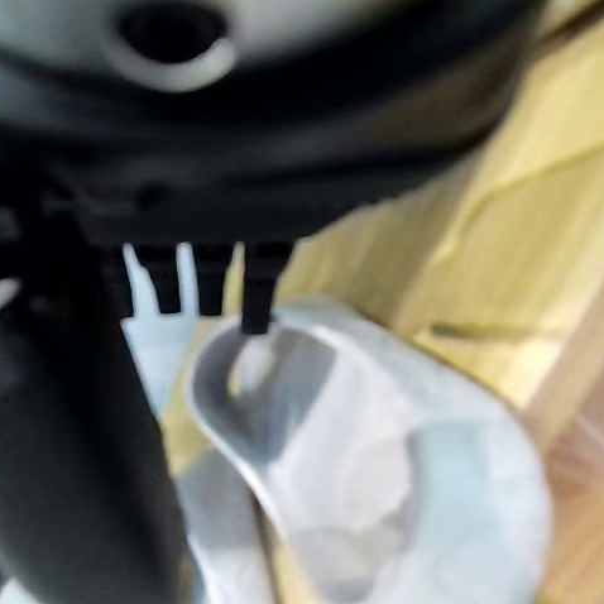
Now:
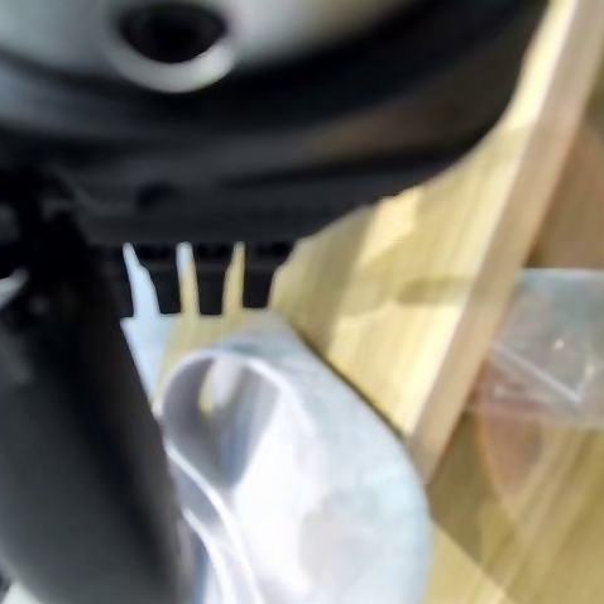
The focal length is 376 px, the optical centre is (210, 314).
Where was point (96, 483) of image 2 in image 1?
on the gripper
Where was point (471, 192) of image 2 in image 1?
[557, 270]
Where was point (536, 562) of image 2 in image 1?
out of view
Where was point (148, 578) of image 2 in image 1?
on the gripper
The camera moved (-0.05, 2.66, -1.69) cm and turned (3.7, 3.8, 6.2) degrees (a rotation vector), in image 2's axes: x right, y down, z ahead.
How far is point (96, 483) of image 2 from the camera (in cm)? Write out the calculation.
Same point in image 1: it moves with the camera, so can't triangulate
Depth ≈ 6.3 cm
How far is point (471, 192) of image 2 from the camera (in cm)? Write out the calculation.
Same point in image 1: (557, 270)
Lens distortion: small
Corrected for the turn = (557, 270) rotated by (-3.7, -3.8, -6.2) degrees = (506, 263)
Shift in y = 263 − 192 = 71 px
Pixels from centre = 263 − 314 = -51 px
Depth = (focal length × move down − pixels from centre × move ahead) ÷ shift = (376 × 2.66 − (-51) × (-1.69)) ÷ 71 = (1000.16 − 86.19) ÷ 71 = 913.97 ÷ 71 = 12.9 cm
